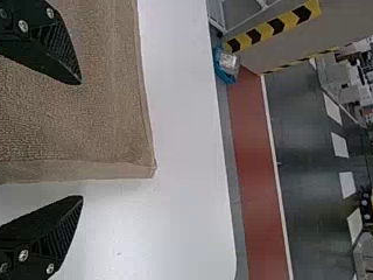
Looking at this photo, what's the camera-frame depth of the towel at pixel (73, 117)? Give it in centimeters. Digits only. 22.7
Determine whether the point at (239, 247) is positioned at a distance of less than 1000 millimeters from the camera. Nope
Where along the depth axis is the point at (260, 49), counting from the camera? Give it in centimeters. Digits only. 231.1
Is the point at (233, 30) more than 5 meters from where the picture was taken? Nope
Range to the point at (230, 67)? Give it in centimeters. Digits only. 209.6
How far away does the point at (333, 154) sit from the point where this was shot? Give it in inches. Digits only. 223.3
